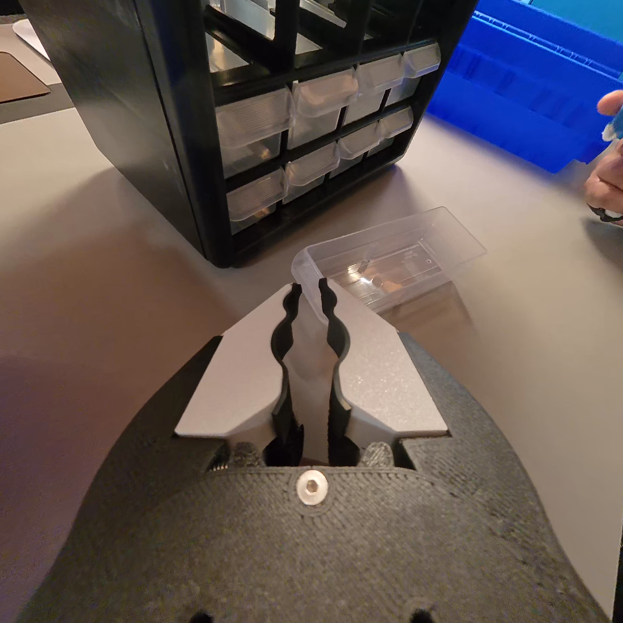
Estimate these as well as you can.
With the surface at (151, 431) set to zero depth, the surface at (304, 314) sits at 13.5 cm.
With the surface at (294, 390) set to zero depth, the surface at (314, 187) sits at 6.6 cm.
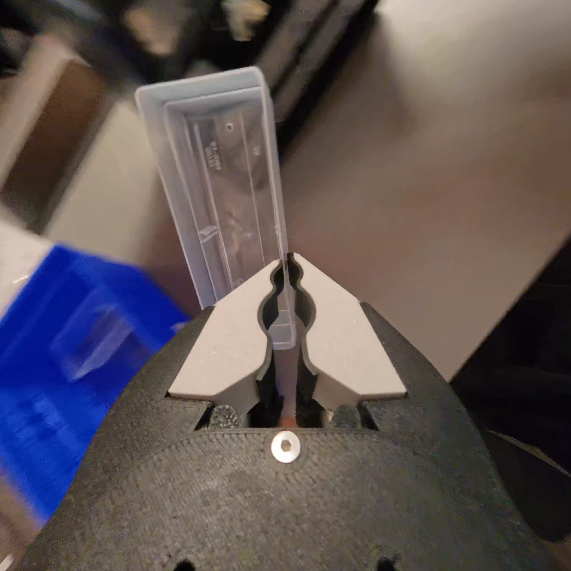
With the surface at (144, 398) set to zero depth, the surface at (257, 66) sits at 13.3 cm.
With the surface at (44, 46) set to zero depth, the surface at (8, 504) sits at 111.3 cm.
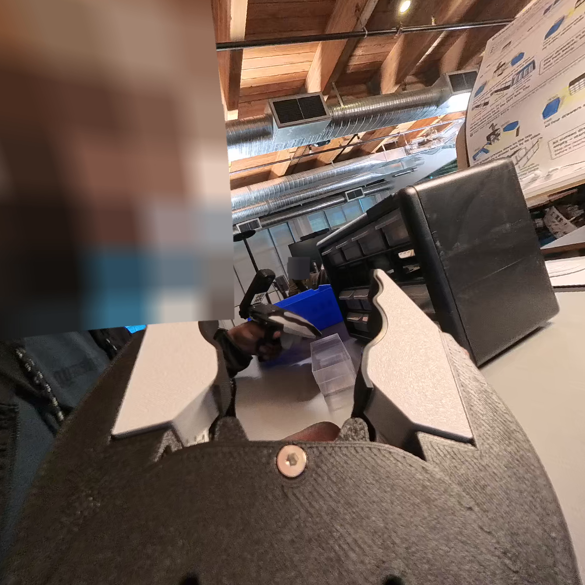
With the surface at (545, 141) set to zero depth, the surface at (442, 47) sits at 327.5 cm.
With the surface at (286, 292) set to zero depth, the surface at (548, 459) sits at -454.5 cm.
